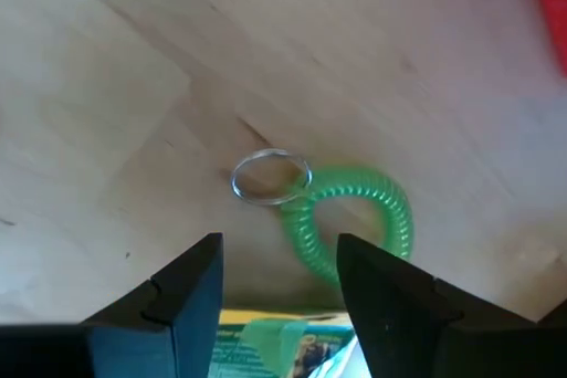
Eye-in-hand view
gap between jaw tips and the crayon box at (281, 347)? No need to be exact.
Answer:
5 centimeters
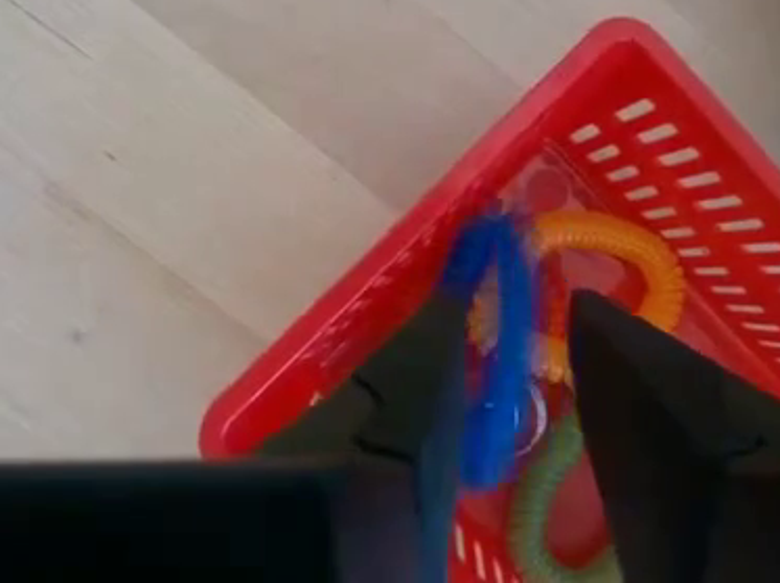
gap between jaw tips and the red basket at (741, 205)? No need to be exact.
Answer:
6 centimeters
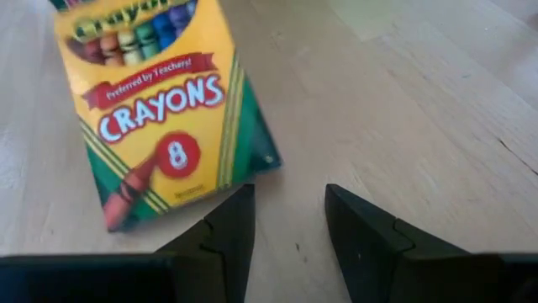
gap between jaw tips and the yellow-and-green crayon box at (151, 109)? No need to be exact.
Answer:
6 centimeters
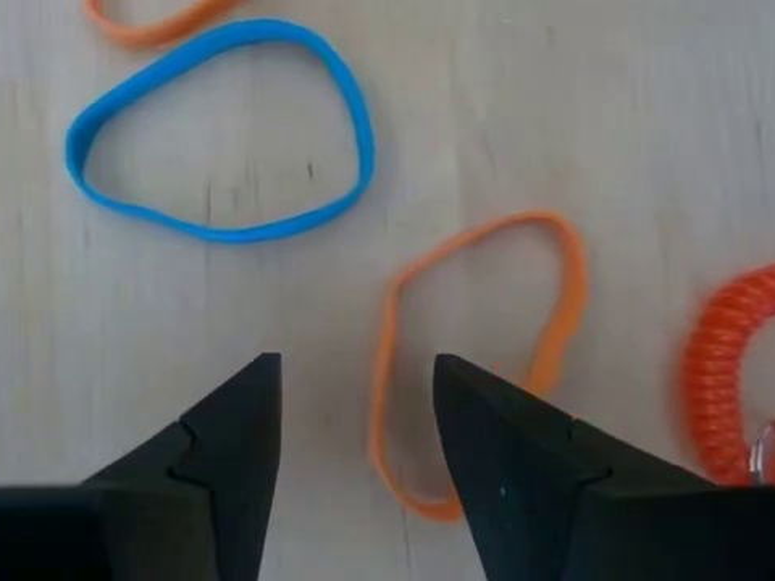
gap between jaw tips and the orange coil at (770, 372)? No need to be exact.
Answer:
10 centimeters
